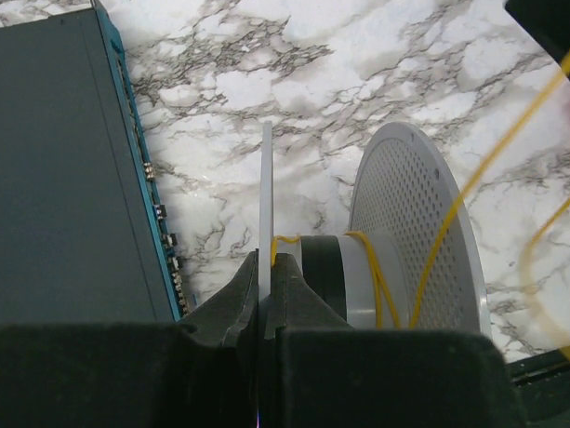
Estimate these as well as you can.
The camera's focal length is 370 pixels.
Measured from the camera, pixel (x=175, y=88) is 37 centimetres away.
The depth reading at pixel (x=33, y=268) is 32 centimetres.
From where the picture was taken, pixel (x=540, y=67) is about 40 centimetres away.
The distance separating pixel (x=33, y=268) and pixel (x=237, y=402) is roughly 34 centimetres.
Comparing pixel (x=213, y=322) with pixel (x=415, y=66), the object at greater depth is pixel (x=415, y=66).
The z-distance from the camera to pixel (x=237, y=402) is 6 centimetres.
